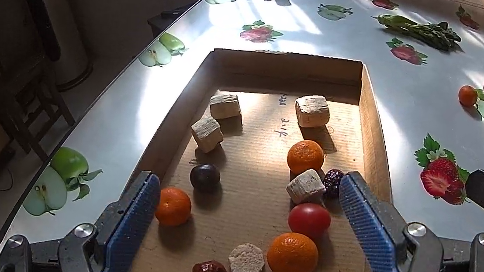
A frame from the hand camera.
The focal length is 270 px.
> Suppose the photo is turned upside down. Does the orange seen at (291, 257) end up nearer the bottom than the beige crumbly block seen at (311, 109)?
no
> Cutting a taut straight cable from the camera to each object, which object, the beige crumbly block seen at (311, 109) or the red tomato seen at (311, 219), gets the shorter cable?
the red tomato
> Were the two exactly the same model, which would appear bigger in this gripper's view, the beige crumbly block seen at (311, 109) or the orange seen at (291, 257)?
the orange
